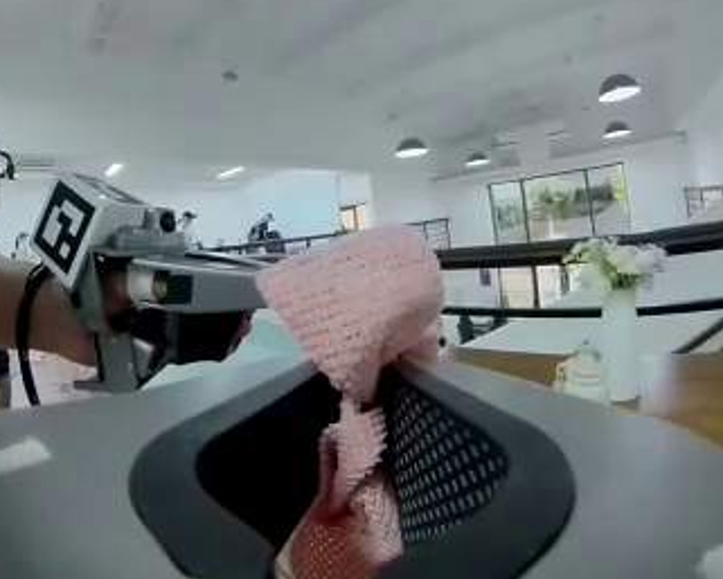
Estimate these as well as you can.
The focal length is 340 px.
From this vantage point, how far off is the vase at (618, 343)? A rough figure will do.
Approximately 61 cm.
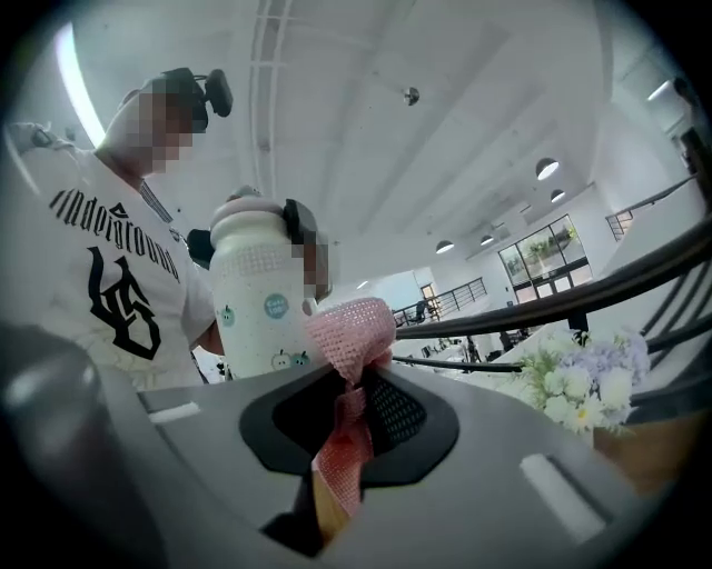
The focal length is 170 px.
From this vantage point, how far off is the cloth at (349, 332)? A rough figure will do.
Approximately 9 cm.
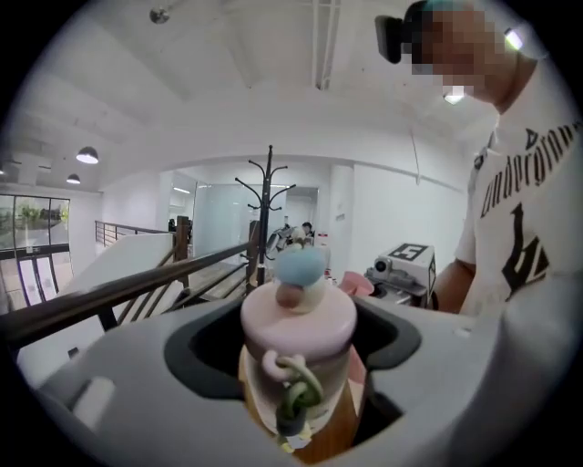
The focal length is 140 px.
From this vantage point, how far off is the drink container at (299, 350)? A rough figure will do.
Approximately 6 cm.
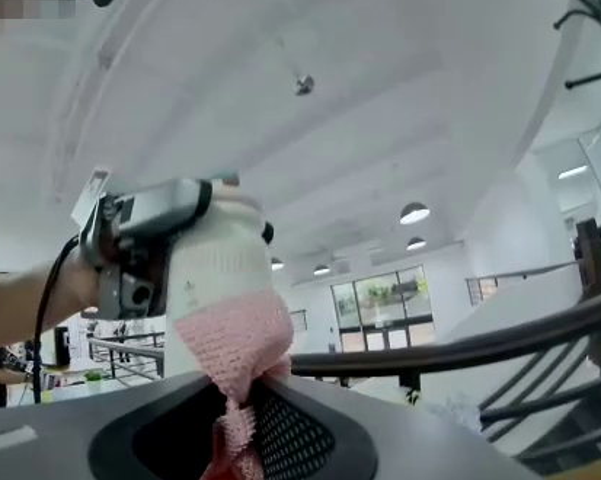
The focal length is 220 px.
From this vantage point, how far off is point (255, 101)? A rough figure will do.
Approximately 258 cm.
